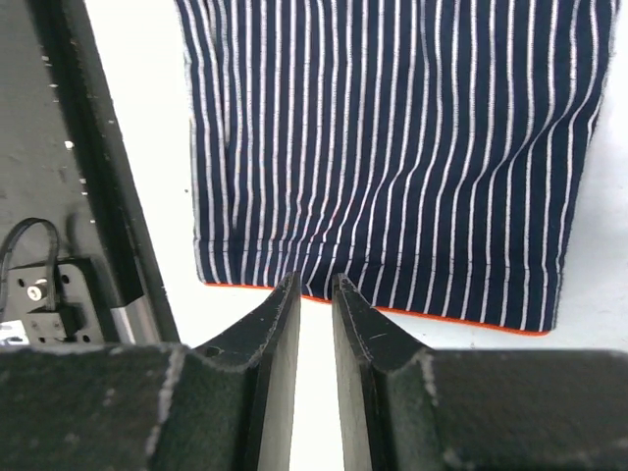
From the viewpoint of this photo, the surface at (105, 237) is 229 millimetres away.
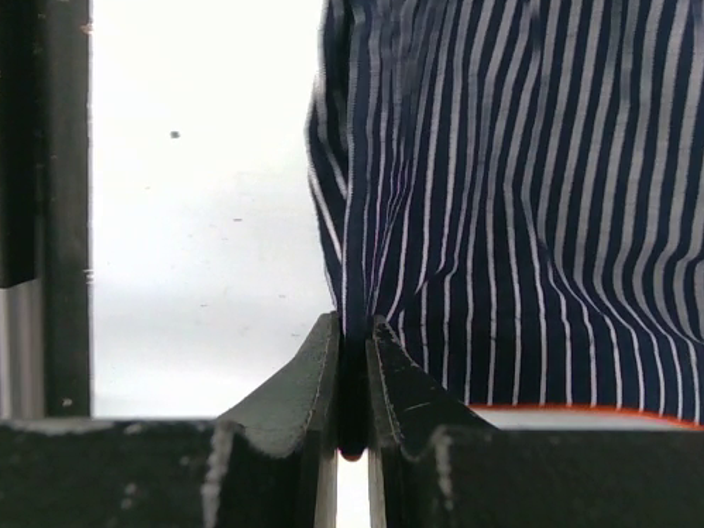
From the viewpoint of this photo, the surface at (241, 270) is 199 millimetres away.
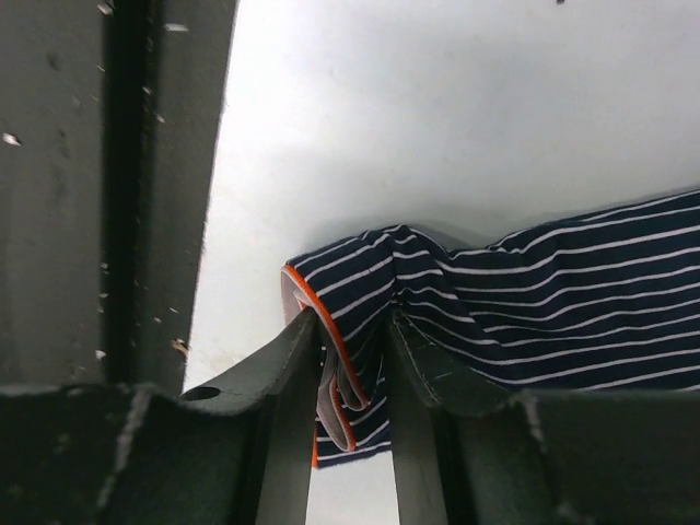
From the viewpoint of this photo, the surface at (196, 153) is 152 millimetres away.
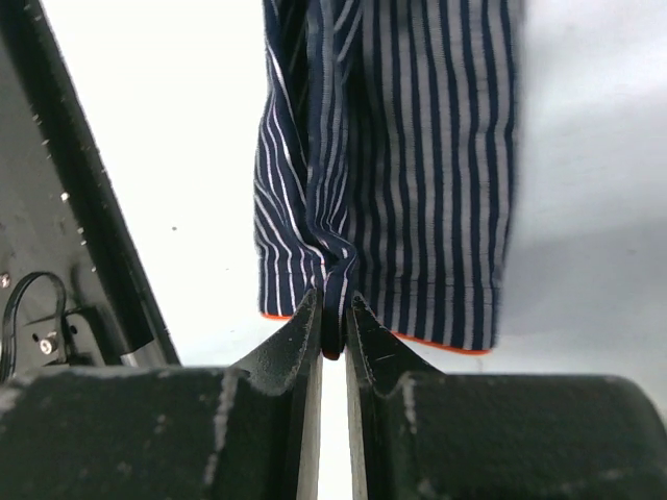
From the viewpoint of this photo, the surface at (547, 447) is 31 millimetres away.
